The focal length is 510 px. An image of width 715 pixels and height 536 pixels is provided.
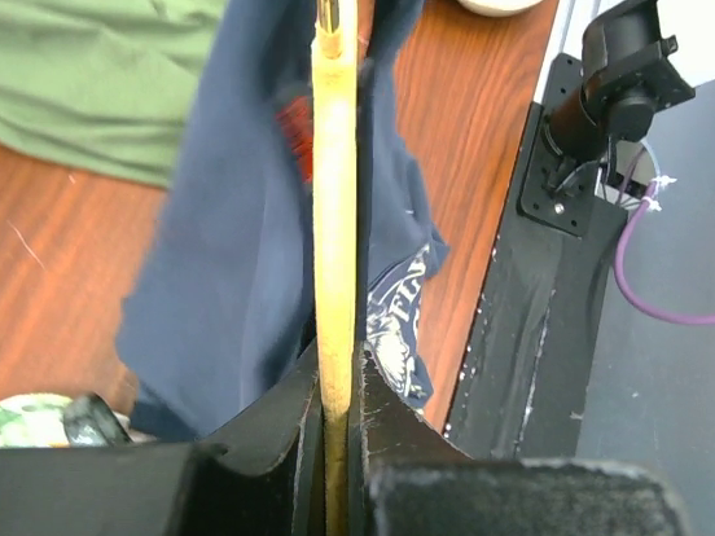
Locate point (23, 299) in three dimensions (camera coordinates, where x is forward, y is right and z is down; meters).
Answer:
(0.357, -0.234, 0.022)

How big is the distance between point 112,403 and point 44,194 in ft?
0.539

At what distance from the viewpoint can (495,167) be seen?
47.5cm

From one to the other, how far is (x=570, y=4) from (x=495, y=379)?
0.437m

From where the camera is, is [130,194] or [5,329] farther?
[130,194]

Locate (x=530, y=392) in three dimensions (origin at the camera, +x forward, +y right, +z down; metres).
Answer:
(0.413, 0.143, 0.103)

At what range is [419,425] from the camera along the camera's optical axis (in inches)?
3.30

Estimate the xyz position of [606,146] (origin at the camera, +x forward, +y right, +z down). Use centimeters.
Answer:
(43.8, 22.1, -10.7)

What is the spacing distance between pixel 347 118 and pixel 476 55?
1.595 feet

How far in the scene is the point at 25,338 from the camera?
35.1 cm

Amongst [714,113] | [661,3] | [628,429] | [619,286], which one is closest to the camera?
[661,3]

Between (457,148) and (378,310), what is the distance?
0.697 ft

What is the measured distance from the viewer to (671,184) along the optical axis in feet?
1.667

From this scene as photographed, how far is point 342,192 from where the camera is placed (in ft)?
0.278

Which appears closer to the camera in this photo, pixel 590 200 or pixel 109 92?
pixel 109 92

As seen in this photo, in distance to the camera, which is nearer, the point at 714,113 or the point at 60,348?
the point at 60,348

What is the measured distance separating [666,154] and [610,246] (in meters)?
0.140

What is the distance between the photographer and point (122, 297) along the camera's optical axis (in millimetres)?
372

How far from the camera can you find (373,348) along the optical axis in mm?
326

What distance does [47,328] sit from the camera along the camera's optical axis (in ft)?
1.165

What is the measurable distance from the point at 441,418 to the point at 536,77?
1.193ft

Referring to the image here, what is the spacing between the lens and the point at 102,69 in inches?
14.52

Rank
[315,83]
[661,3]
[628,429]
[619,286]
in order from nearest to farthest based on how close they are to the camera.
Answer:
[315,83], [661,3], [628,429], [619,286]
